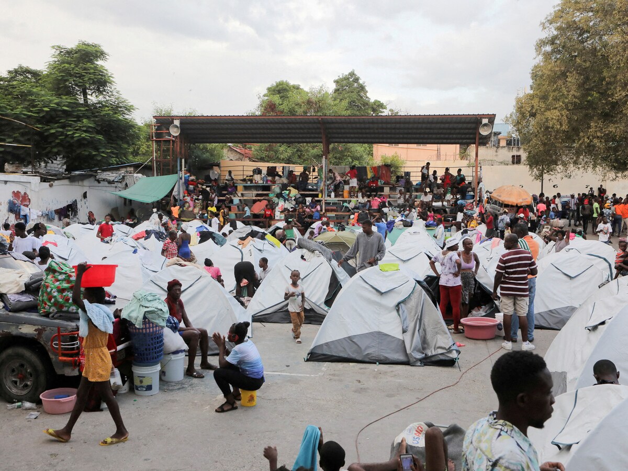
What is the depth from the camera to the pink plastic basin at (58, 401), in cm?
587.5
